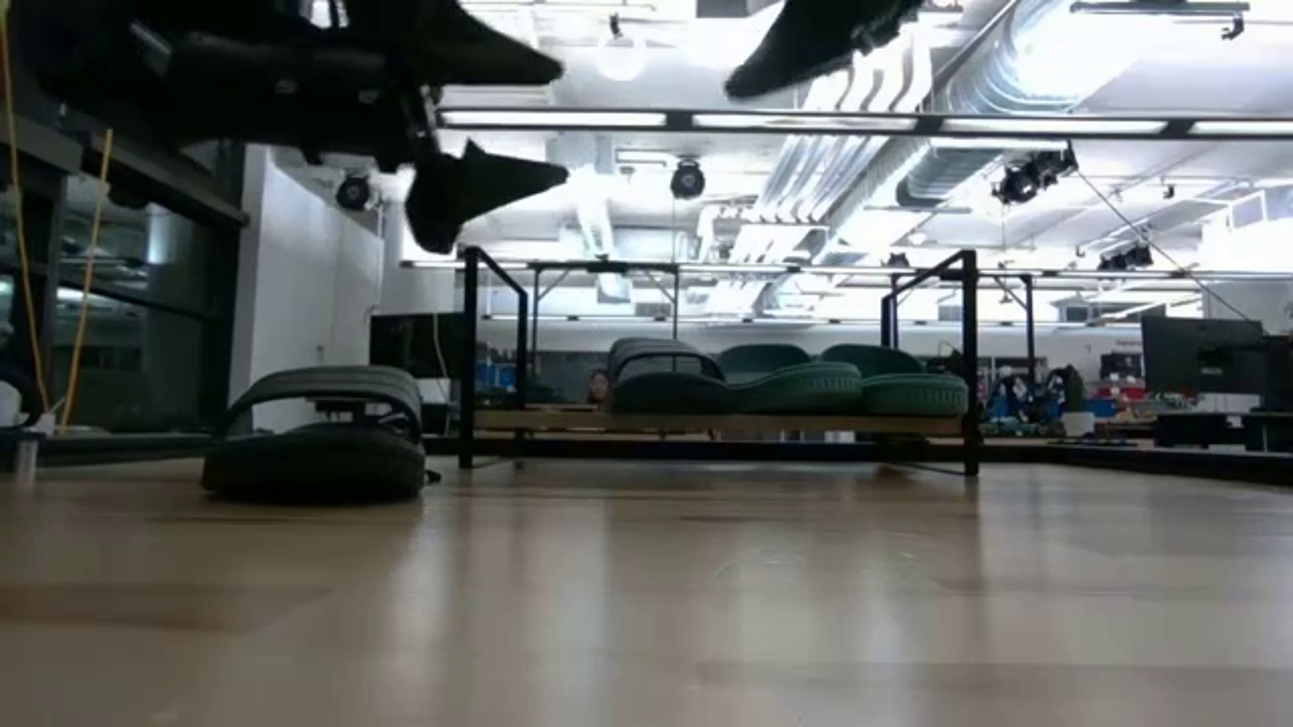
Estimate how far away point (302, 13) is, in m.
0.375
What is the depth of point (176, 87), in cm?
34.2
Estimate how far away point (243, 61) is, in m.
0.343
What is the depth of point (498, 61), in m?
0.334
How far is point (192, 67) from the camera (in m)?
0.341
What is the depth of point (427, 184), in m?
0.404
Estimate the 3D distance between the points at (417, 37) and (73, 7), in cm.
19.0
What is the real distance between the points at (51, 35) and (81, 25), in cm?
1.6
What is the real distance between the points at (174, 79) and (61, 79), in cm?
5.3
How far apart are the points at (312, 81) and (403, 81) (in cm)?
4.5
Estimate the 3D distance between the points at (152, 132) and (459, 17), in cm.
17.7
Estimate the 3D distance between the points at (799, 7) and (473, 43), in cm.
17.5
